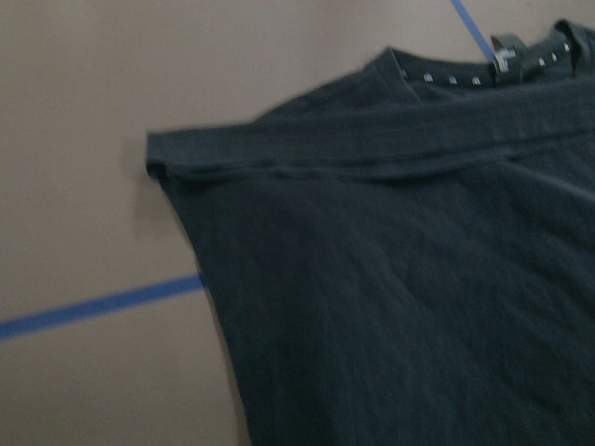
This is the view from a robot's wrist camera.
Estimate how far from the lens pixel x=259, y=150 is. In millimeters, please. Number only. 278
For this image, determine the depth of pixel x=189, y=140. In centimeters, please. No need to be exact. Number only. 27
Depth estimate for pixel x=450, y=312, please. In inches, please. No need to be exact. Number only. 10
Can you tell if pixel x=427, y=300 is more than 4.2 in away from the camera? yes
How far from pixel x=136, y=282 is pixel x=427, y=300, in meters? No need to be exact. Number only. 0.17
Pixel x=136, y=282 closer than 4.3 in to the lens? no
